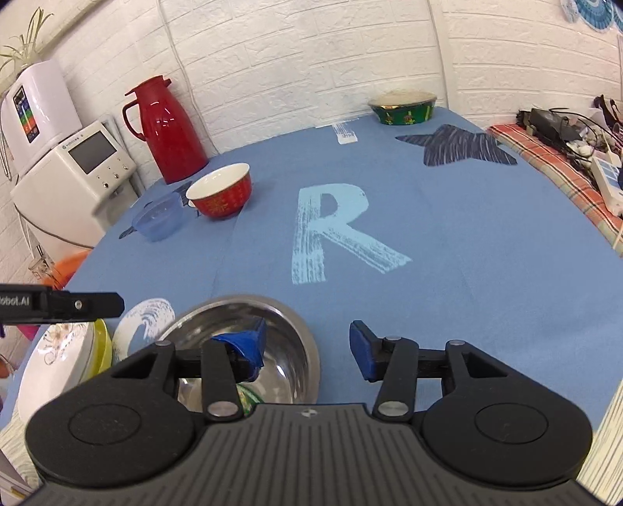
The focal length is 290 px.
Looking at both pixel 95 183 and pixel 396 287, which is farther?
pixel 95 183

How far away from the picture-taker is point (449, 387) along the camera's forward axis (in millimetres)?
68

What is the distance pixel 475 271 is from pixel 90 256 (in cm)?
68.4

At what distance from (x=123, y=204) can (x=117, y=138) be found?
212mm

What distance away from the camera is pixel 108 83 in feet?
1.97

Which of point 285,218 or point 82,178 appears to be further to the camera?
point 82,178

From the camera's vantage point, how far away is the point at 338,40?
56.3cm

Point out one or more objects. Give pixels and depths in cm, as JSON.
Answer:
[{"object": "yellow dish", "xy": [101, 350], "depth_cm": 23.6}, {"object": "steel bowl", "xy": [288, 343], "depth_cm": 18.9}]

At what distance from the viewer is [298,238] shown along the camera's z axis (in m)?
0.33

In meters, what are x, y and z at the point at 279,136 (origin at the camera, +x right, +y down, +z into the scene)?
(-0.082, -0.307, 0.718)

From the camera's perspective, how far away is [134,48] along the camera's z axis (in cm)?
54.6

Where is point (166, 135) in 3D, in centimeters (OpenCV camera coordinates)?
(-36.6, -30.0, 62.5)

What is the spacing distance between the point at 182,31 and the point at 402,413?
0.86 meters

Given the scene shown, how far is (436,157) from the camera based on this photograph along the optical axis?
0.40m

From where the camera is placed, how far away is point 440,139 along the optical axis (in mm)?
454

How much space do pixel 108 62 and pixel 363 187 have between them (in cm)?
84.2

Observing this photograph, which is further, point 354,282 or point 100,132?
point 100,132

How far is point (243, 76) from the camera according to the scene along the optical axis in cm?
63.0
